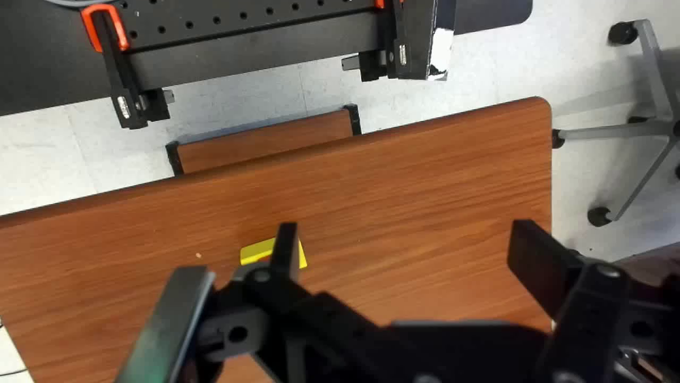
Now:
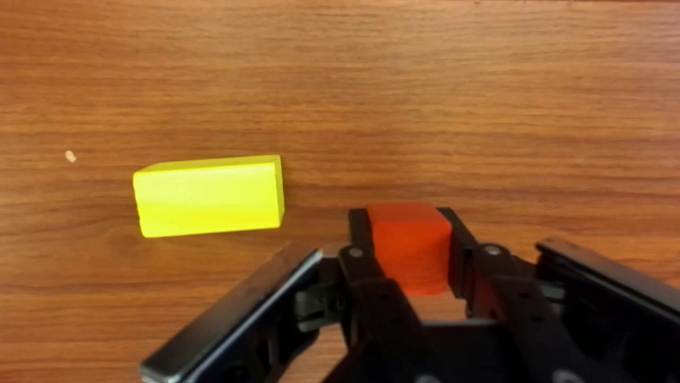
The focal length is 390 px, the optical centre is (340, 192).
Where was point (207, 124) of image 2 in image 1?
[262, 226]
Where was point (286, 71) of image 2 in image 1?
[295, 193]
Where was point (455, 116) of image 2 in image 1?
[378, 194]
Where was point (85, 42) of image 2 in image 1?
[199, 204]
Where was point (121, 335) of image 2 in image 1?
hidden
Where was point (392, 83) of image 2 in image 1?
[346, 187]
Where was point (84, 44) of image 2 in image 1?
[198, 205]
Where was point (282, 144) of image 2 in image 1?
[300, 226]
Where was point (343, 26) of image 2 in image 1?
[318, 168]
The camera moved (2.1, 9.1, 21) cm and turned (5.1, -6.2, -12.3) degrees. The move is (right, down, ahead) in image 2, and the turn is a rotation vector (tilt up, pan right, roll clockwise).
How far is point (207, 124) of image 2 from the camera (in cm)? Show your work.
Match in image 1: (262, 226)
Lens distortion: small
With the camera's turn undone = (262, 226) rotated by (-5.1, 6.2, 12.3) degrees = (295, 247)
Parallax in y = 247 - 124 = 123 px
Pixels from centre = 247 - 192 = 55 px
Depth = (focal length * move down - pixels from centre * move ahead) / parallax = (390 * 9.1 - 55 * 21) / 123 = (3549 - 1155) / 123 = 2394 / 123 = 19.5 cm
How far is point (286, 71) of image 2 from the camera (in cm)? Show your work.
Match in image 1: (295, 193)
Lens distortion: small
With the camera's turn undone = (295, 193) rotated by (-5.1, 6.2, 12.3) degrees = (334, 222)
Parallax in y = 222 - 71 = 151 px
Pixels from centre = 222 - 192 = 30 px
Depth = (focal length * move down - pixels from centre * move ahead) / parallax = (390 * 9.1 - 30 * 21) / 151 = (3549 - 630) / 151 = 2919 / 151 = 19.3 cm
